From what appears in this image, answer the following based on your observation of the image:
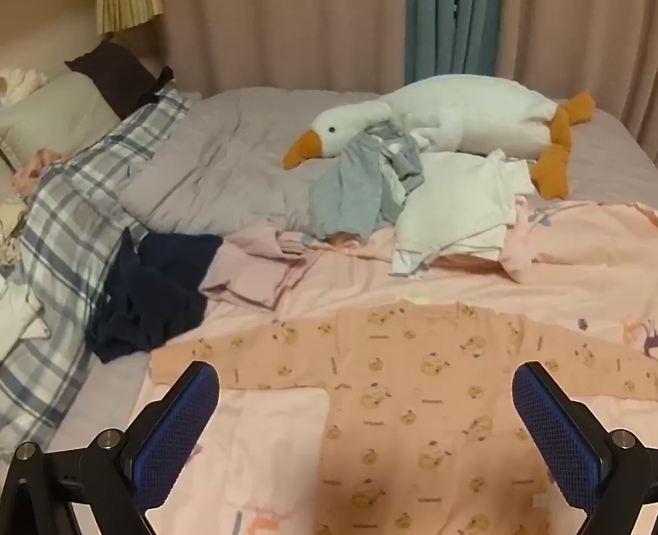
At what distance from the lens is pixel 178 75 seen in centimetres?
130.1

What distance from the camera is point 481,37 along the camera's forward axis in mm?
1034

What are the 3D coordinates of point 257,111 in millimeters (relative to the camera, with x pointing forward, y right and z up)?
(1104, -260, 539)

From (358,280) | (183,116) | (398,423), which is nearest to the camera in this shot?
(398,423)

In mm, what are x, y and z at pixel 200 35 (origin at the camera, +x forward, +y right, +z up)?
(1148, -579, 970)

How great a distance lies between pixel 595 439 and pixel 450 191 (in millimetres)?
596

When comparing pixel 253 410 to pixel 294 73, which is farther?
pixel 294 73

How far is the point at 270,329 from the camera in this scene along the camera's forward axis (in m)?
0.59

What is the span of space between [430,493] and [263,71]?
1496 millimetres

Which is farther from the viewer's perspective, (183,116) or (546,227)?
(183,116)

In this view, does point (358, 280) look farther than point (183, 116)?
No

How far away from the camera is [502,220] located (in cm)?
52.9

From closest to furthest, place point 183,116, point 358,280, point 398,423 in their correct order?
1. point 398,423
2. point 358,280
3. point 183,116

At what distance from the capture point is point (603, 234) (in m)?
0.54

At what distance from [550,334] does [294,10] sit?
1.35 metres

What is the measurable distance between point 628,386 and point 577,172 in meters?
0.68

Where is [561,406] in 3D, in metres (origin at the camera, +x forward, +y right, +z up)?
(0.073, 0.062, -0.039)

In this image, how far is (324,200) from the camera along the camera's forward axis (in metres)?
0.69

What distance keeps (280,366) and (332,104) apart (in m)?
0.98

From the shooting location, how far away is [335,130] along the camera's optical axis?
2.690ft

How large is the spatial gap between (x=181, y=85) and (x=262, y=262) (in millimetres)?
1223

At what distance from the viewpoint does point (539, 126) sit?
0.78 m

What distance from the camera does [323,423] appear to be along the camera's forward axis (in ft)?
1.51
